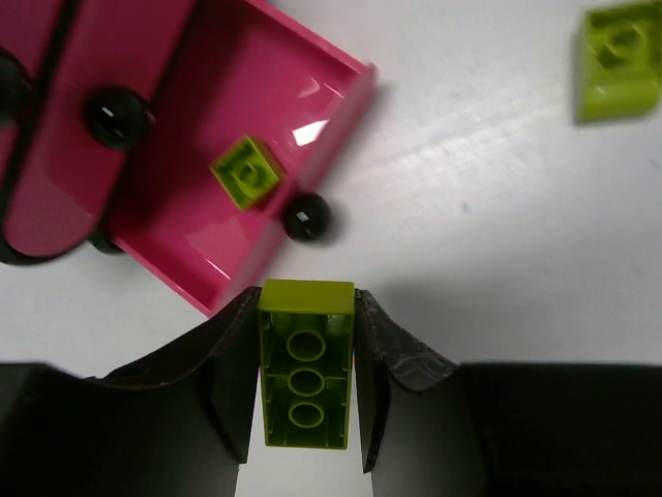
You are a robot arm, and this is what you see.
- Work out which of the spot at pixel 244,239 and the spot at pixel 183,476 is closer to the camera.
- The spot at pixel 183,476.
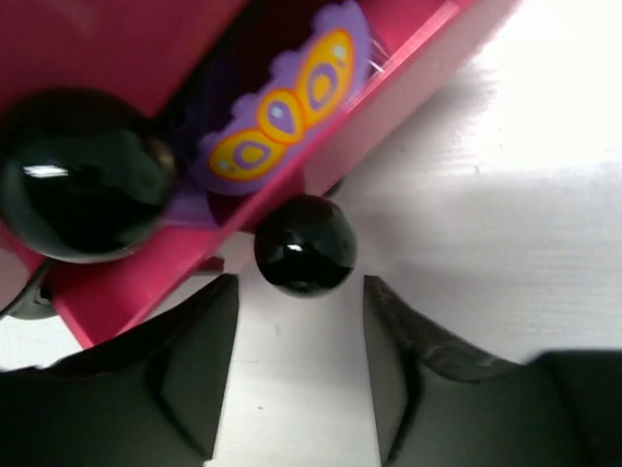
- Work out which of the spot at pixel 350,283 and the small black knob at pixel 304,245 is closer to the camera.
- The small black knob at pixel 304,245.
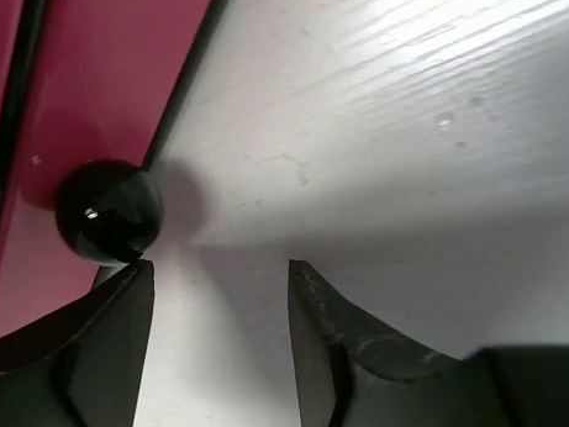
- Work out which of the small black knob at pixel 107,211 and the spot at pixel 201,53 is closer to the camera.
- The small black knob at pixel 107,211.
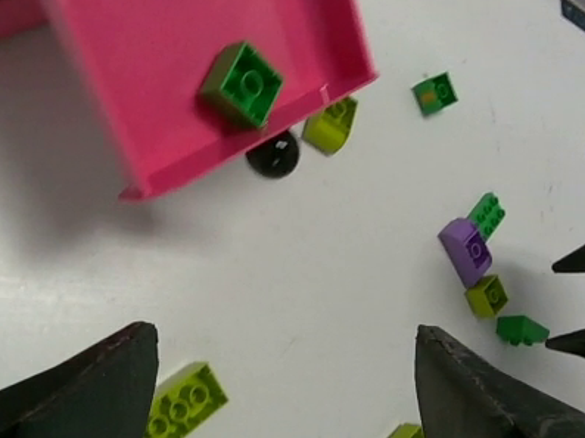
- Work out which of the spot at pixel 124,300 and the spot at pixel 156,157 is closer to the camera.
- The spot at pixel 156,157.
